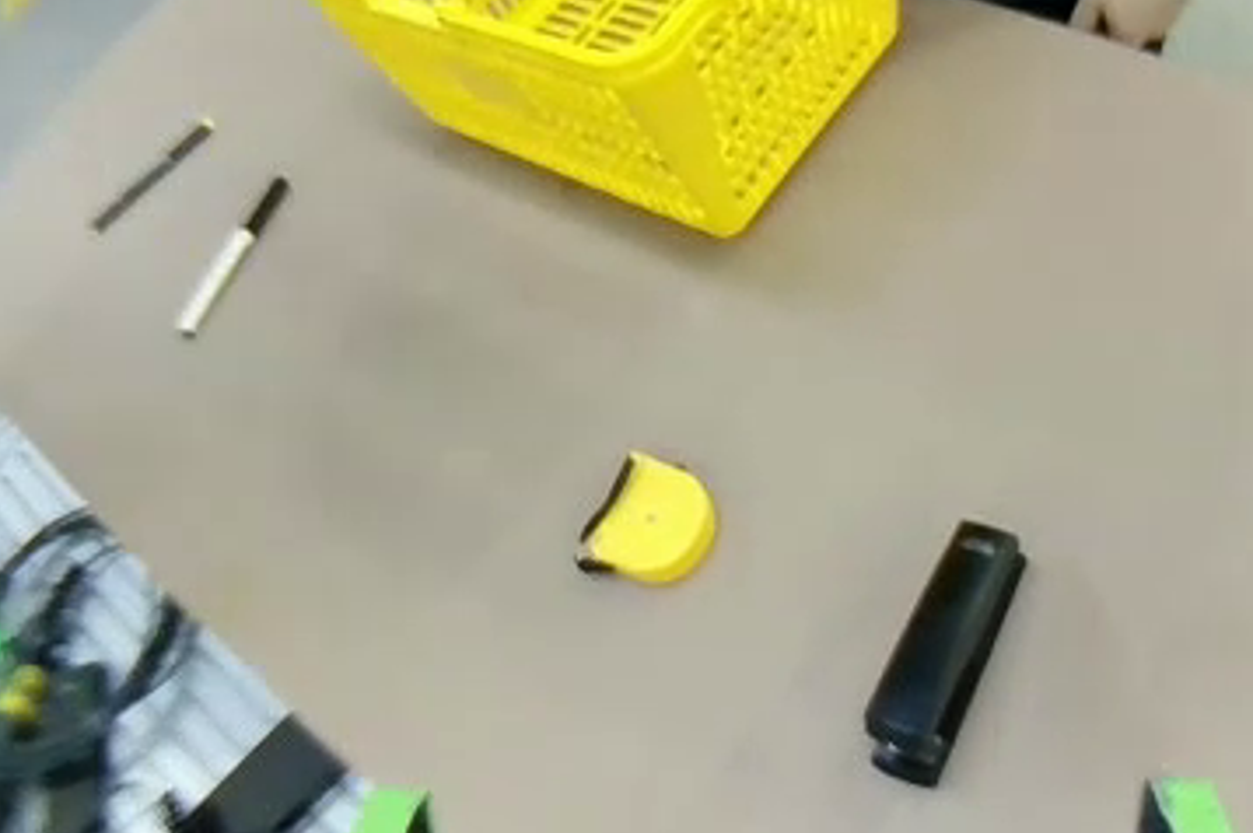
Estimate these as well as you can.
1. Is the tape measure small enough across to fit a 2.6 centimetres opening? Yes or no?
No
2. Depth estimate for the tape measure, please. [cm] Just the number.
62.5
